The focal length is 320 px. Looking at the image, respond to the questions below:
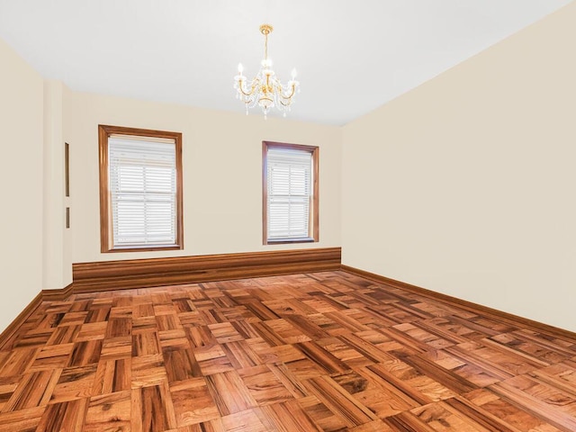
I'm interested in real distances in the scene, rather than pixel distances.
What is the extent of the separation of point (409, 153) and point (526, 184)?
5.27 ft

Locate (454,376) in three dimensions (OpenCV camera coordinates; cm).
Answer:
(110, 106, 208)

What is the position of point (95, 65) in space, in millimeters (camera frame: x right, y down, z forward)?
(-2145, -1683, 3525)

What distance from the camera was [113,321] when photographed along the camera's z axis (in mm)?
3160

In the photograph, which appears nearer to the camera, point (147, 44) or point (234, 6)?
point (234, 6)

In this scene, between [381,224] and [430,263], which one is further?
[381,224]

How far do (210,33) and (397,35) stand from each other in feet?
5.75

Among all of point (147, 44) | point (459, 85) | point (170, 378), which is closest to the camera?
point (170, 378)

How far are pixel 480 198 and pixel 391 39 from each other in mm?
1932

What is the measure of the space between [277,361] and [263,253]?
124 inches

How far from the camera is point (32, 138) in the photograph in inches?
135

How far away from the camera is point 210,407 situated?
5.75 feet

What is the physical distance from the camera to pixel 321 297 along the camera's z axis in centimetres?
406

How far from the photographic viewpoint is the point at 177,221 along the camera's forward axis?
16.0ft

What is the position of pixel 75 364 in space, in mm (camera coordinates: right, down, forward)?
(-1519, 1056, 2254)

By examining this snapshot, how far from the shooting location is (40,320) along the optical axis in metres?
3.18

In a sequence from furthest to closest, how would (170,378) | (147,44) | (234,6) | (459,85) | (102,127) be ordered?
(102,127)
(459,85)
(147,44)
(234,6)
(170,378)

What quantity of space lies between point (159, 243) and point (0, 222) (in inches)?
88.6

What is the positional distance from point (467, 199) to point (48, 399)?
4.08 meters

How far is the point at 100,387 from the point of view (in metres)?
1.94

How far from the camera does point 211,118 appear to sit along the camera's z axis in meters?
5.04

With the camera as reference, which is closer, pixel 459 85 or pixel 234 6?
pixel 234 6

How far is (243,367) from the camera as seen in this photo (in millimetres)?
2207
